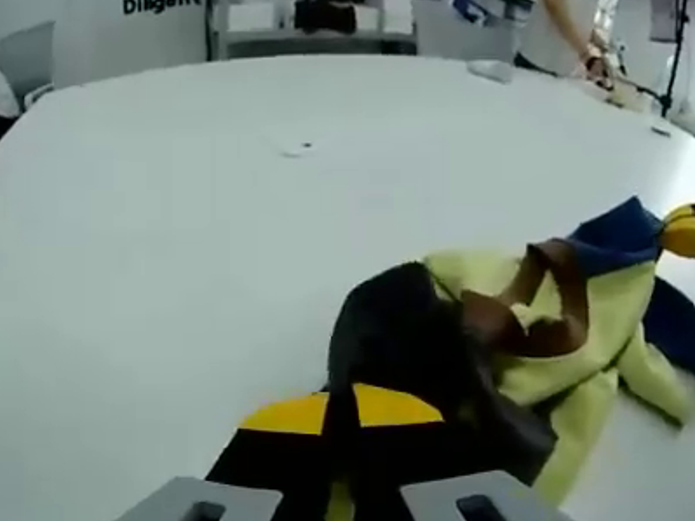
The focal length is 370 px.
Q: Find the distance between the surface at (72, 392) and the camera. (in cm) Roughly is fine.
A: Looks like 15 cm.
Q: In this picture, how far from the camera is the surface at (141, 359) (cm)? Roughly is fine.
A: Roughly 18 cm.
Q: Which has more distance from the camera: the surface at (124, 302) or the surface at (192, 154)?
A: The surface at (192, 154) is further away.
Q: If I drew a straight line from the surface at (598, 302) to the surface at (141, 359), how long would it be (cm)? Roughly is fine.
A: It comes to 28 cm.
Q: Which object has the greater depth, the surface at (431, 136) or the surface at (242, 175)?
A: The surface at (431, 136).
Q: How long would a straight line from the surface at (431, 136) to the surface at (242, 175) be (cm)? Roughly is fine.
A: About 26 cm, straight-line.
